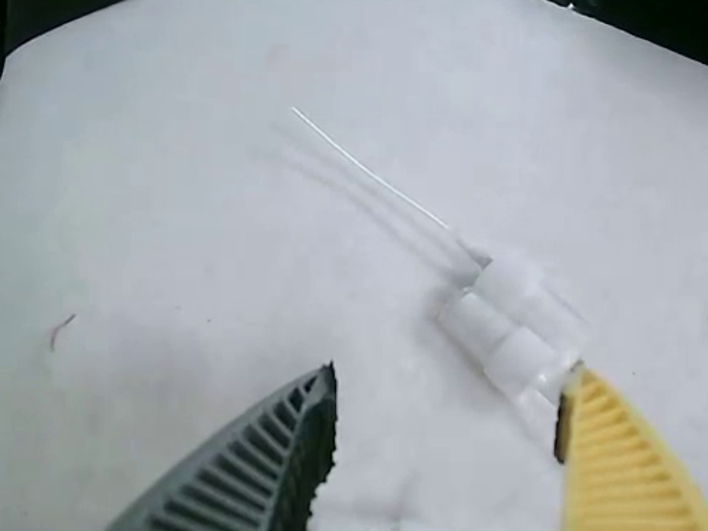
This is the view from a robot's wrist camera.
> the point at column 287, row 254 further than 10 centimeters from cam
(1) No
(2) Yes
2
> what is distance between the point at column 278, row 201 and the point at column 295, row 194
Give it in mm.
9 millimeters.
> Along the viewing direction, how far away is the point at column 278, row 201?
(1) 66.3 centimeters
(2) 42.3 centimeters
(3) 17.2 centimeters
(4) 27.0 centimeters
4
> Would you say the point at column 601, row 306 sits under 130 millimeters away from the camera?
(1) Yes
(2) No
2
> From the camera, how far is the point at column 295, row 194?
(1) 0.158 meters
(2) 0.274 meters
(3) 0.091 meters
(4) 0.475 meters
2
